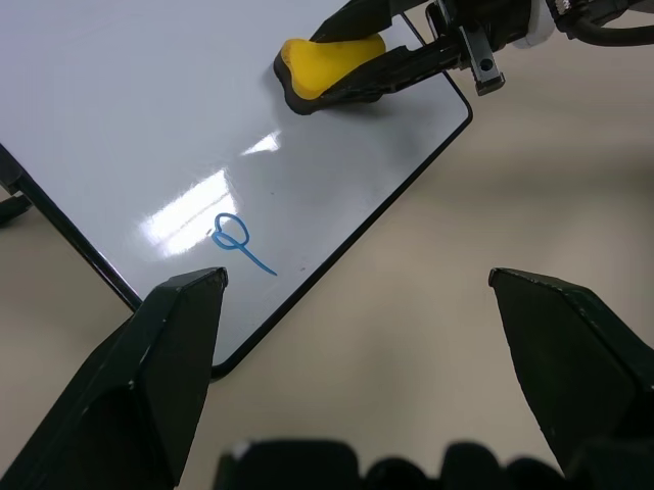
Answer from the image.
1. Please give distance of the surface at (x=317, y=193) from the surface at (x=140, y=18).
about 11.9 cm
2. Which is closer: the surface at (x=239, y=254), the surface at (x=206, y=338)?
the surface at (x=206, y=338)
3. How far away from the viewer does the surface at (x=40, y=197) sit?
about 14.9 cm
